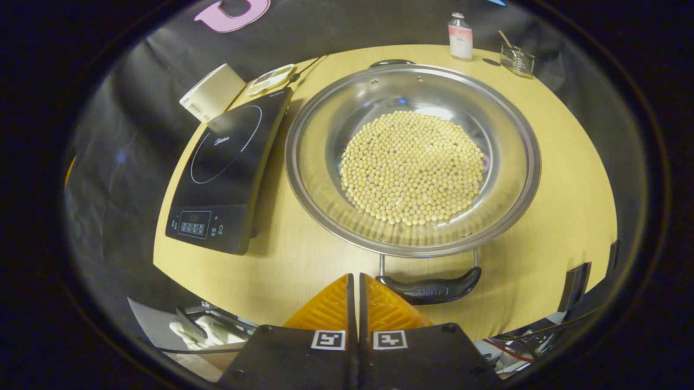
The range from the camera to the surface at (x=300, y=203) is 0.17 m.
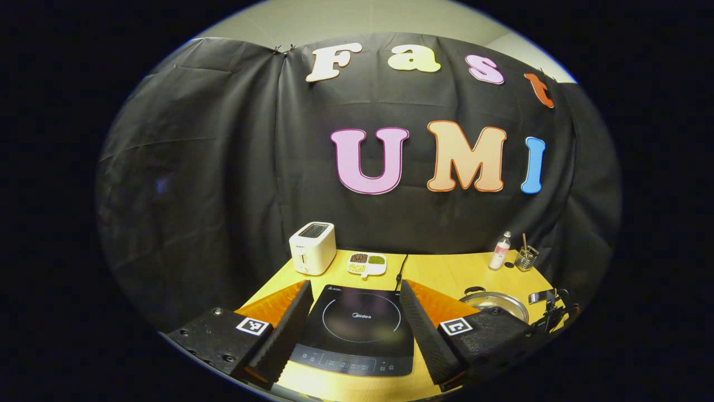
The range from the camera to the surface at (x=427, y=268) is 0.60 m.
